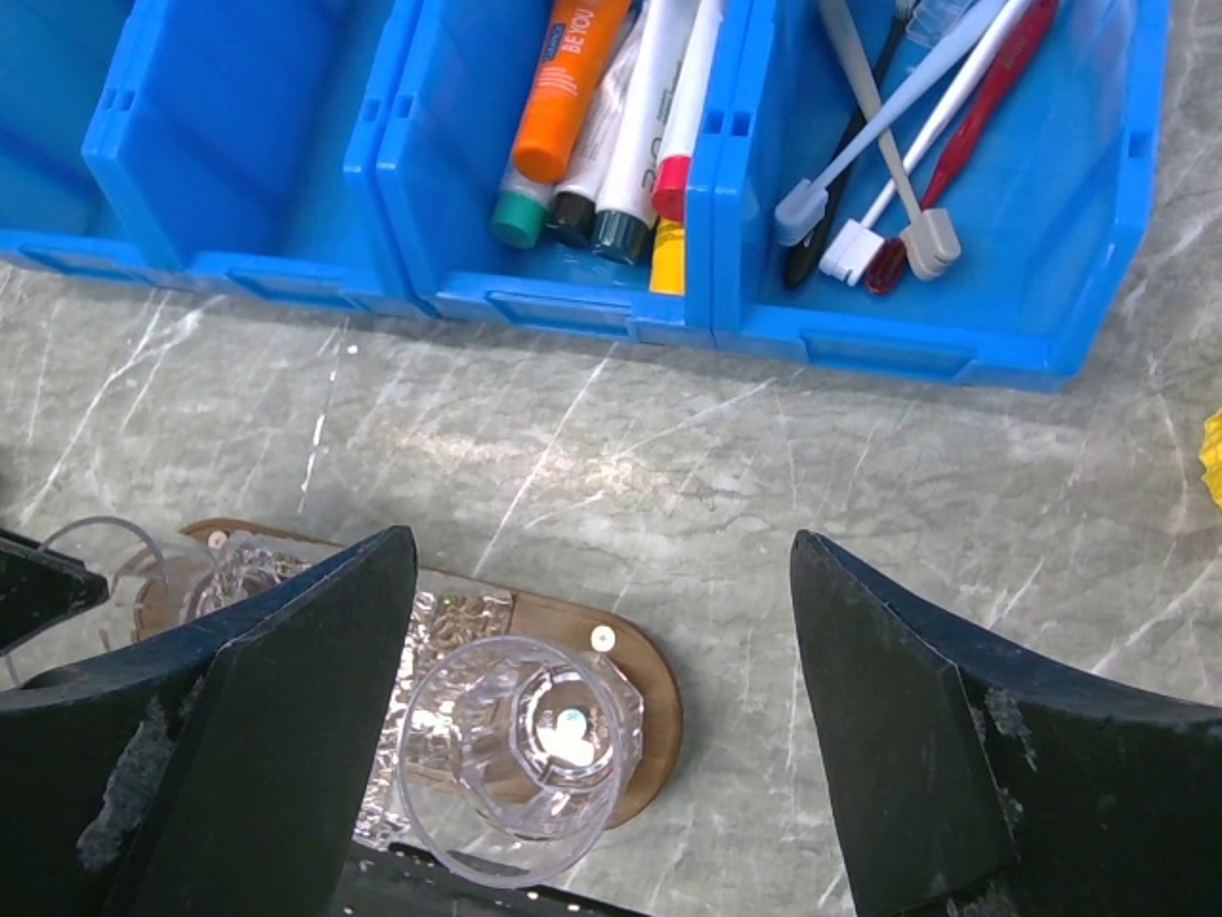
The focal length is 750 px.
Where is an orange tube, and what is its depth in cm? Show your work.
Position in the image: (569, 86)
Endpoints: (537, 74), (593, 95)
Size in pixels = sqrt((593 - 537)**2 + (95 - 74)**2) = 60 px
Actual size ~ 3.1 cm
Depth = focal length * actual size / size in pixels = 750 * 3.1 / 60 = 38.8 cm
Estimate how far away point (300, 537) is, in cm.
40.2
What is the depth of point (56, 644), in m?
0.412
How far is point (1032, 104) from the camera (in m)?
0.383
